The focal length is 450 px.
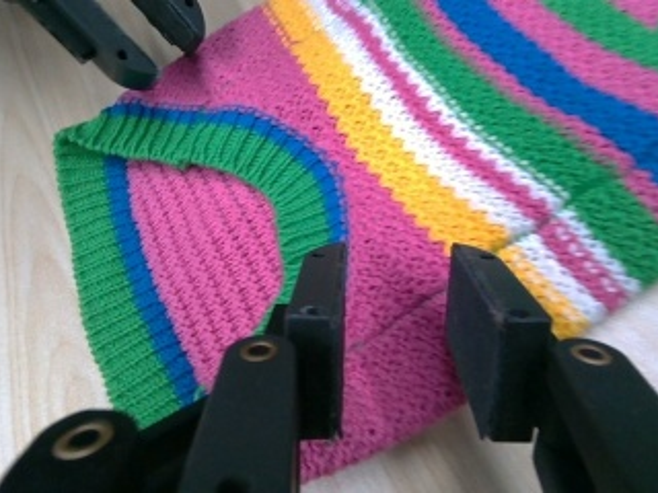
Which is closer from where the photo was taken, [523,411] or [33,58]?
[523,411]

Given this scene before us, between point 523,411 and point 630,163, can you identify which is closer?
point 523,411

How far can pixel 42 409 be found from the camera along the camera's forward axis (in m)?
0.15

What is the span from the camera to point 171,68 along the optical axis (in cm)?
17.7

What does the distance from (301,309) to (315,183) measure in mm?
77

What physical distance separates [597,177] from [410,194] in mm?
51

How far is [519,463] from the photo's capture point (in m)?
0.10

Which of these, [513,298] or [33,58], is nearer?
[513,298]

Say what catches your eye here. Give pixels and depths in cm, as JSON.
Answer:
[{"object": "flat pink fabric", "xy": [229, 255], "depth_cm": 14.4}]

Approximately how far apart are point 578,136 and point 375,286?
0.235ft

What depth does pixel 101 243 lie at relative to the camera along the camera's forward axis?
0.16m

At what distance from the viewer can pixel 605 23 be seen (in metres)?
0.14

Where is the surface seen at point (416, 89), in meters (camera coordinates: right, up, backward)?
(0.028, 0.051, -0.143)

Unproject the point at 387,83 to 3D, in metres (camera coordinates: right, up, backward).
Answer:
(0.019, 0.054, -0.147)

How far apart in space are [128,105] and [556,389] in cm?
17.0

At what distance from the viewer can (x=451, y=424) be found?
11.2 cm

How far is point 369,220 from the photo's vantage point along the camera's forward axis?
12.9 cm

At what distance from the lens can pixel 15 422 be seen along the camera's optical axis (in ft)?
0.48
